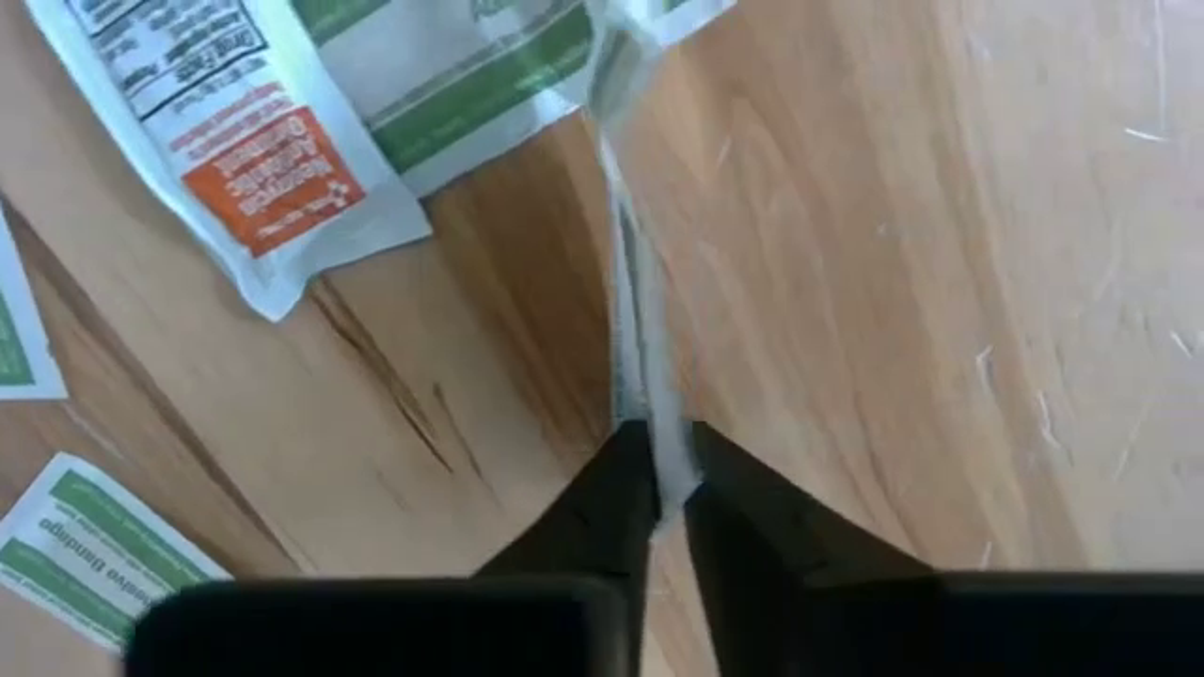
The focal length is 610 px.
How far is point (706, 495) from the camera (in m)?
0.082
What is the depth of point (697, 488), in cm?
8.7
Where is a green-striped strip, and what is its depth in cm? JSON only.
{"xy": [23, 557], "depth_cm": 11.3}
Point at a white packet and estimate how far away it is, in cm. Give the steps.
Position in the image: (215, 96)
Edge pixels: (141, 174), (317, 57)
Span in pixels = √((317 - 141)² + (174 - 57)²) = 211 px
Real span ≈ 3.1 cm
Distance = focal length · real span / span in pixels = 610 · 3.1 / 211 = 9.0 cm
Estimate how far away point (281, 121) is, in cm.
8.7
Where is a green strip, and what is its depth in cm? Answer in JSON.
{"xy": [508, 81], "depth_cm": 8.7}
